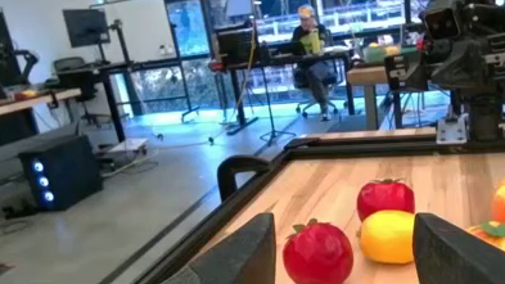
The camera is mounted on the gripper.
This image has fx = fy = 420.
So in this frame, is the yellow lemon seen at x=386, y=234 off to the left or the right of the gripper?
right
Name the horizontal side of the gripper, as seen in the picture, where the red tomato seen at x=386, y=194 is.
right
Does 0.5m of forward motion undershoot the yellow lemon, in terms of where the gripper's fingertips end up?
No.
